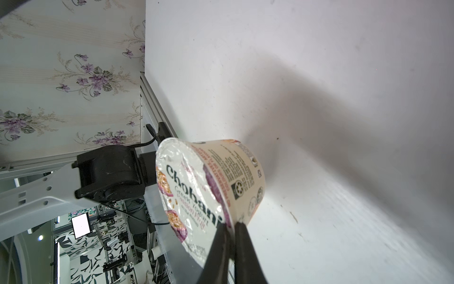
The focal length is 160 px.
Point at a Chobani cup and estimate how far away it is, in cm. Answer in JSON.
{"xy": [210, 175], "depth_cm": 8.6}
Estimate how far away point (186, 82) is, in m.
0.25
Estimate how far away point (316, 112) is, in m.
0.11
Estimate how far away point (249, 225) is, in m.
0.19
